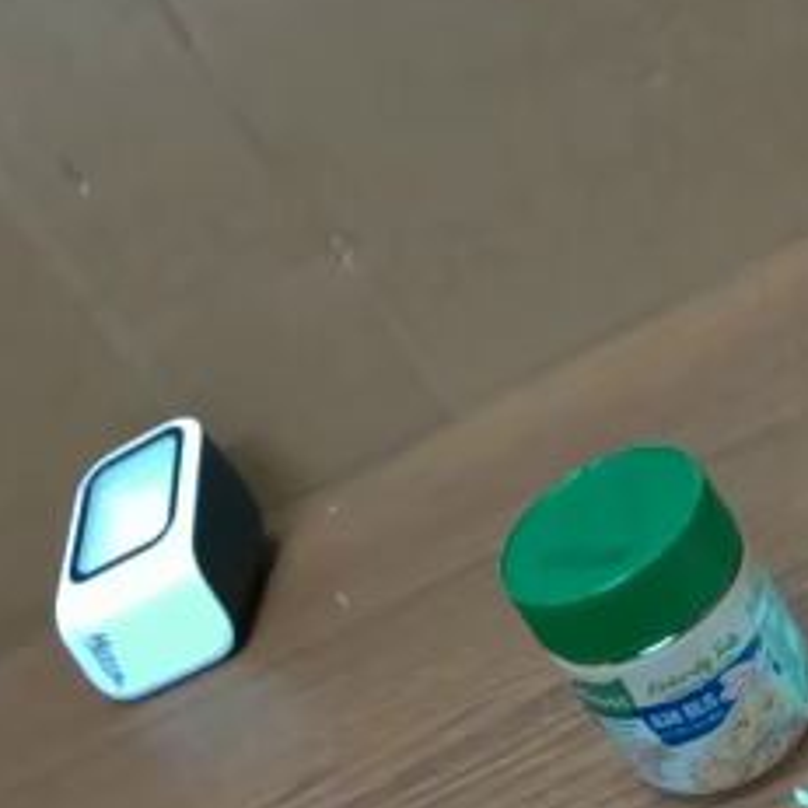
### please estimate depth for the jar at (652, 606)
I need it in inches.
11.7

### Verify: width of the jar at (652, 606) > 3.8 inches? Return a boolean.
False

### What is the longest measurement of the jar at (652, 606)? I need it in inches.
4.0

